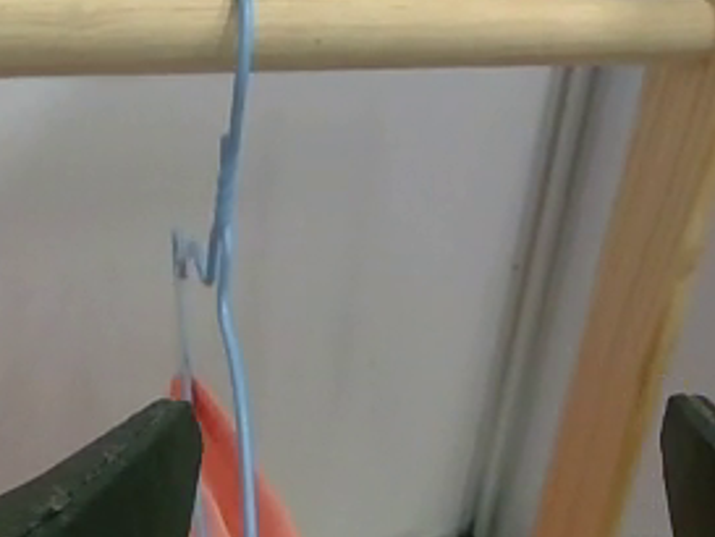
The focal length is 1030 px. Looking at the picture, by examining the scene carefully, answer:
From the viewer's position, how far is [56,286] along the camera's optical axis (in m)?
0.631

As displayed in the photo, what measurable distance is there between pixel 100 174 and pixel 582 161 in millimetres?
391

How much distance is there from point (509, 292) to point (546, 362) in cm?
7.0

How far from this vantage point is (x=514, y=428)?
93.4cm

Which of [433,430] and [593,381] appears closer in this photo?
[593,381]

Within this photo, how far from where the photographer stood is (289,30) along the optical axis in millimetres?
309

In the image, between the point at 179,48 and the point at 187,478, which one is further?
the point at 179,48

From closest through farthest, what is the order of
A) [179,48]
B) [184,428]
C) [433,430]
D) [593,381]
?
[184,428] < [179,48] < [593,381] < [433,430]

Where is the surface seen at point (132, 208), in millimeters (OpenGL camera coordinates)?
(-136, 38, -641)

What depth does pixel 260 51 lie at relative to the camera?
12.10 inches

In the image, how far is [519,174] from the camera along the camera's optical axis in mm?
837

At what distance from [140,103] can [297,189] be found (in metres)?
0.135

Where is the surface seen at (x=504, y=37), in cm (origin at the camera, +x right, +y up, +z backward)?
(5.1, 8.1, -35.5)

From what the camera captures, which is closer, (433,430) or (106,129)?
(106,129)

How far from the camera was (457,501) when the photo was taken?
981mm

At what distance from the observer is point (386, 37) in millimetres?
328

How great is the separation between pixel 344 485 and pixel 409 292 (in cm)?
18.1

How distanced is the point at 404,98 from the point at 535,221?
7.32 inches

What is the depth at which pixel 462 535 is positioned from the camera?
1.004 m

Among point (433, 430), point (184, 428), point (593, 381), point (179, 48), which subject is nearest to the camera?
point (184, 428)

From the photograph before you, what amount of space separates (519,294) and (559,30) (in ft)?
1.754

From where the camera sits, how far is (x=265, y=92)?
0.663 m

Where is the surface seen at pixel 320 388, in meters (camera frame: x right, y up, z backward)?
(-0.027, -0.092, -0.804)
